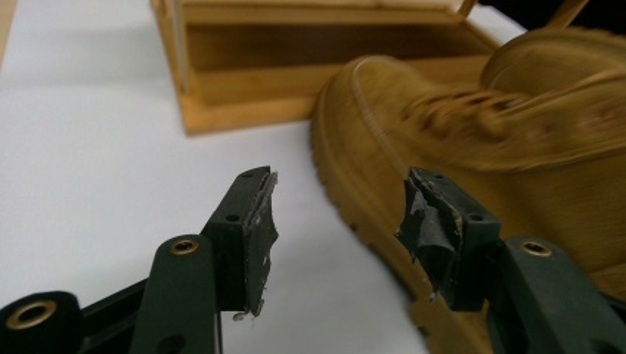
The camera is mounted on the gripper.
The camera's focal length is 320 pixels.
Prompt: Less than 60 centimetres between the lens and point (x=77, y=118)? Yes or no?
Response: yes

Prompt: Tell me how far into the scene point (x=380, y=53) sits, measured from the camera. I need it in cm. Use a full sentence.
Response: From the lens, point (x=380, y=53) is about 38.8 centimetres away.

Prompt: Distance of point (x=334, y=326) from camera < 10 centimetres? Yes or no?
Response: no

Prompt: How much distance separates the camera from point (x=505, y=339)? I need it in cm. Use a full sentence.
Response: Point (x=505, y=339) appears at a camera distance of 6.7 centimetres.

Prompt: how about point (x=328, y=325), is it farther than 40 centimetres from the camera
Yes or no?
Response: no

Prompt: how far is point (x=328, y=325) from point (x=107, y=322) in real life
I need it in cm. Use a full sentence.
Response: The estimated distance from point (x=328, y=325) to point (x=107, y=322) is 14.1 centimetres.

Prompt: Estimate the camera's range to point (x=107, y=322). I need it in cm. Use a full sentence.
Response: In camera coordinates, point (x=107, y=322) has a depth of 6.3 centimetres.

Prompt: Range to point (x=30, y=219)? I need it in cm. Use a full sentence.
Response: Measured from the camera, point (x=30, y=219) is 18.5 centimetres away.

